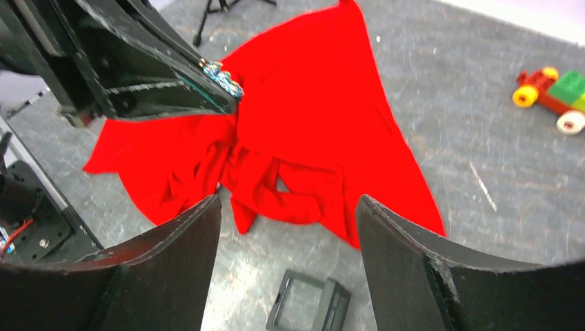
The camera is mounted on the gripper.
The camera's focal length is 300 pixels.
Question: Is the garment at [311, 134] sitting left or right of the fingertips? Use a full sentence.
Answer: In this image, the garment sits on the gripper's right.

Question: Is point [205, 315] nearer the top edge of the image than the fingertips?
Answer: No.

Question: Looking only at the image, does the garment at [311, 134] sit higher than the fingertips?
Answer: Yes.

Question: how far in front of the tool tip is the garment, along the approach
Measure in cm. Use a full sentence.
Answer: The approach-axis offset between the TCP and the garment is 23.2 cm.

